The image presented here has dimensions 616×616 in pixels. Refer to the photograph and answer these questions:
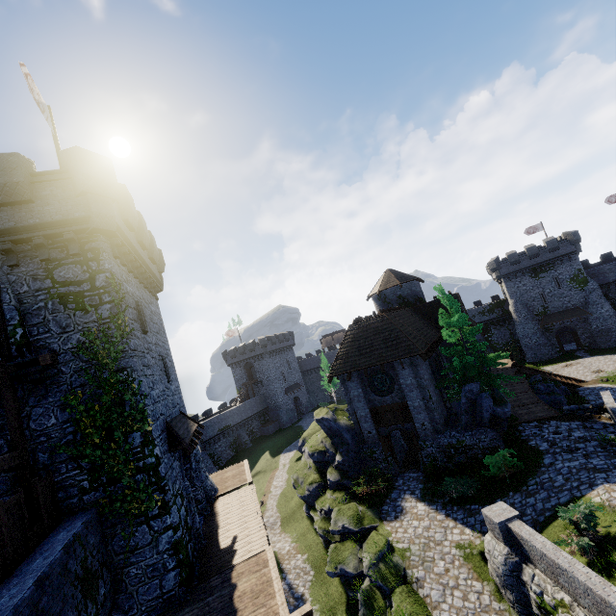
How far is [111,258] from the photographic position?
12688 millimetres

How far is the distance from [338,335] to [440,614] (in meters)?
56.8

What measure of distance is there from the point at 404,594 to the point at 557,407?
662 inches

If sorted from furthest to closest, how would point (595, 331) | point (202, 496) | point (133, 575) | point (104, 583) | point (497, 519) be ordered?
point (595, 331)
point (202, 496)
point (497, 519)
point (133, 575)
point (104, 583)

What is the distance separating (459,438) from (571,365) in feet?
105

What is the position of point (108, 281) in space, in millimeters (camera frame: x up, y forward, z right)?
(1048, 12195, -7908)

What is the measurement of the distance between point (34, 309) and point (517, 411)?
1062 inches

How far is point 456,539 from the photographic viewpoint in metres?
14.5

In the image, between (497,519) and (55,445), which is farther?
(497,519)

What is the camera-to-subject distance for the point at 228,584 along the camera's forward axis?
10.6 meters

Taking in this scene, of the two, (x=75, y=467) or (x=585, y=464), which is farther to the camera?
(x=585, y=464)

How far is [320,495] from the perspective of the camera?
848 inches

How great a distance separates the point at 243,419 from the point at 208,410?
610cm

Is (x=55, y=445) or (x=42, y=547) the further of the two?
(x=55, y=445)

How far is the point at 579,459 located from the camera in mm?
14062

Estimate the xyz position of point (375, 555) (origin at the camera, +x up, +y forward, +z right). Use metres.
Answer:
(-12.05, 14.97, 3.30)

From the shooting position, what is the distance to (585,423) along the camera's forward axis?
55.7ft

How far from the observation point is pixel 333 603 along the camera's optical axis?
15836mm

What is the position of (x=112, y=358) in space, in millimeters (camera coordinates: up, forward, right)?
(-1909, 11633, -7398)

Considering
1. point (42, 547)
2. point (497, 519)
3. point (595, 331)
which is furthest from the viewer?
point (595, 331)

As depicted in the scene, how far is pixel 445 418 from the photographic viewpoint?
2073 cm

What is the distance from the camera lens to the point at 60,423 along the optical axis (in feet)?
35.6

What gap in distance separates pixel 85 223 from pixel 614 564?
70.2 ft
